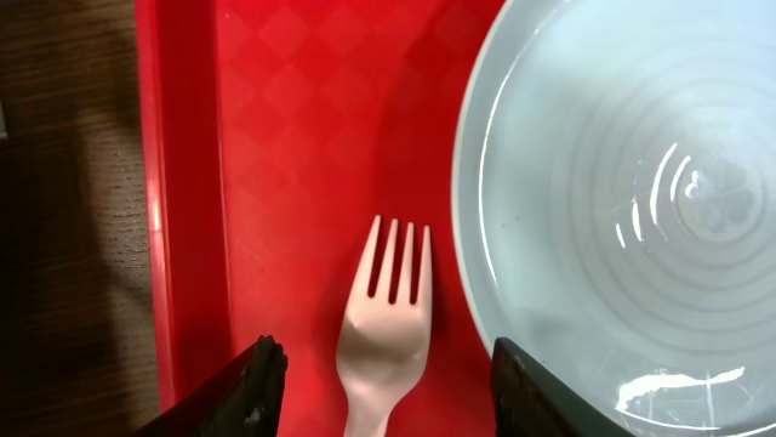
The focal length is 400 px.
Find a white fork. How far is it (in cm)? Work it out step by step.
Location: (391, 327)
Edge pixels: (343, 322), (429, 339)
Apparent size = √((429 - 343)² + (339 - 322)²) = 88 px
Real size ≈ 2.6 cm
Distance from the camera = focal length · real size / apparent size = 400 · 2.6 / 88 = 11.8 cm
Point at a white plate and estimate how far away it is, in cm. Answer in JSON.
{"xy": [618, 182], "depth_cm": 12.5}
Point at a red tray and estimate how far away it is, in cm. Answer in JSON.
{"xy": [291, 145], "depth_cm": 12.0}
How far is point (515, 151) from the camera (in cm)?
12.0
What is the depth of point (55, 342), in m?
0.12
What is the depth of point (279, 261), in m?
0.12
